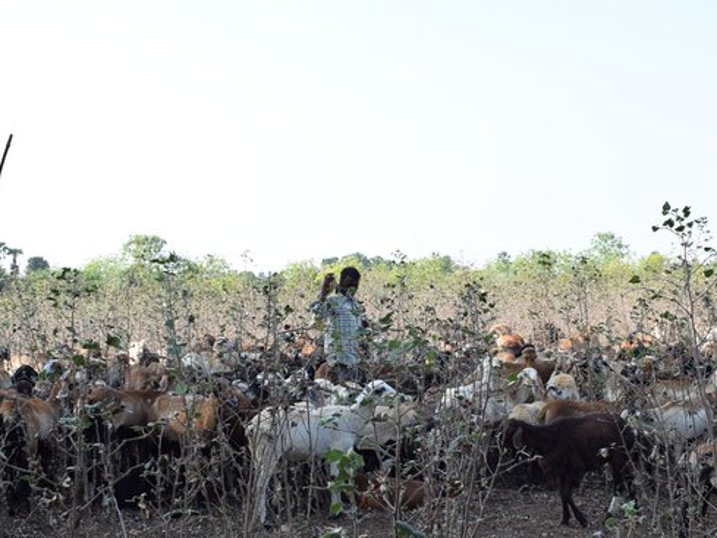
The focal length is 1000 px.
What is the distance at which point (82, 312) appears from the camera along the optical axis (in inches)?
704

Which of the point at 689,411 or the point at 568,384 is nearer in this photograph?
the point at 689,411

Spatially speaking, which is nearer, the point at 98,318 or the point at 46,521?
the point at 46,521

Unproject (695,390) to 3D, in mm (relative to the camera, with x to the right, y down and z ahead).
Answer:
(2910, 1048, 8477)

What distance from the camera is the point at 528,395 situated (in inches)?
389

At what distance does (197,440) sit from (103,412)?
2.44ft

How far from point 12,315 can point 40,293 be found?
8.10ft

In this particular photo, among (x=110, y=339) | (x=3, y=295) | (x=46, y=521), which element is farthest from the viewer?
(x=3, y=295)

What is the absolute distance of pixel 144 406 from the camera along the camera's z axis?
8.96m

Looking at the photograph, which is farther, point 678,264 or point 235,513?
point 235,513

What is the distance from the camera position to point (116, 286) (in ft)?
68.2

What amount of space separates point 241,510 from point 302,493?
103 centimetres

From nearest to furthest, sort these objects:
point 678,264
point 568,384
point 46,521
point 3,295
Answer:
point 678,264, point 46,521, point 568,384, point 3,295

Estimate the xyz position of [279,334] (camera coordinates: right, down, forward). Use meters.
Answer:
(-0.46, 0.38, 5.83)

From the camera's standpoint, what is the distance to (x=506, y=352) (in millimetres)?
12177

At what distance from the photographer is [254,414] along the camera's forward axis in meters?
7.93

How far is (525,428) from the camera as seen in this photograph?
7919 mm

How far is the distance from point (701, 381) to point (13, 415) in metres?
5.13

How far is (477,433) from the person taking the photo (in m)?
4.00

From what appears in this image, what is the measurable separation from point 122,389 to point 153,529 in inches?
139

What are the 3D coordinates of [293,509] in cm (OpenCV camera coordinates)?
(-50, 186, 772)

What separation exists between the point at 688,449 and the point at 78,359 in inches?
159

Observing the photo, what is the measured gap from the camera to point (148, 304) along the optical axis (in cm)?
1610
